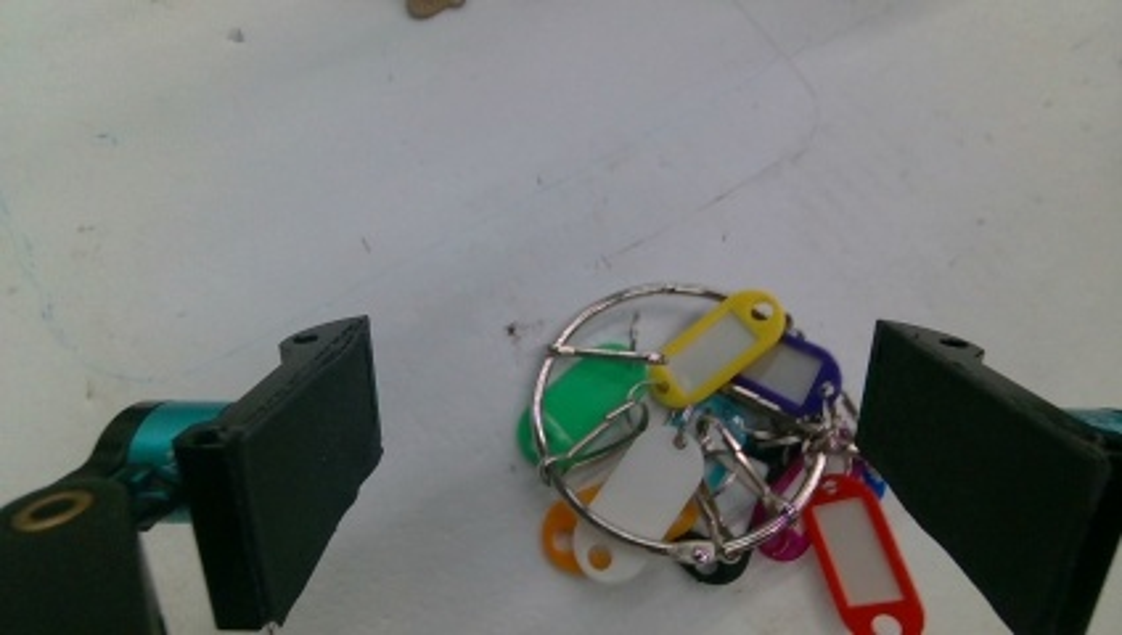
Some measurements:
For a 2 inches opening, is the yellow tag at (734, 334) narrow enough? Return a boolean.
True

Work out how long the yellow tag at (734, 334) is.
It comes to about 1.9 inches.

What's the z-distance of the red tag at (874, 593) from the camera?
Roughly 6.2 inches from the viewpoint.

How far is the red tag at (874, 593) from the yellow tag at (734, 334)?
roughly 3.2 inches

